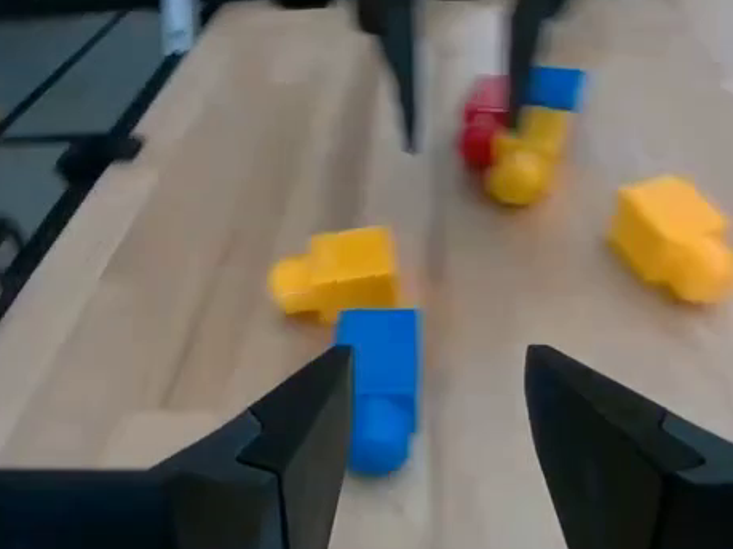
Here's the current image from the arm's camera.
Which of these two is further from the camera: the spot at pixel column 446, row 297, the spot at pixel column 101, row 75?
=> the spot at pixel column 101, row 75
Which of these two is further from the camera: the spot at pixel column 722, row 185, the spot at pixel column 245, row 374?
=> the spot at pixel column 722, row 185
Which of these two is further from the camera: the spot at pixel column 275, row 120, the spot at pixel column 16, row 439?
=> the spot at pixel column 275, row 120
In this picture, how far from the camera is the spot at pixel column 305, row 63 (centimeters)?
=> 42.5cm
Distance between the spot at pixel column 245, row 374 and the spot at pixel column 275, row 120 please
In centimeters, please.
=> 20.6cm
